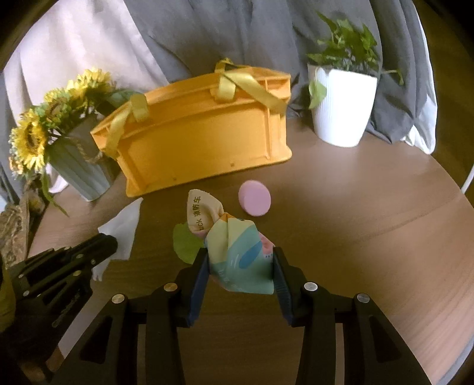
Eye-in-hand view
Trimming one side off the image so that the white potted plant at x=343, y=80 is cut out, which side goes, the left or right?
Right.

In image pixels, stepping by dx = x of the pink egg-shaped sponge minus x of the white potted plant moves you which way, right or left?
Left.

If you slide a card upward over the picture from the bottom, which of the pink egg-shaped sponge or the white potted plant disappears later?
The white potted plant.

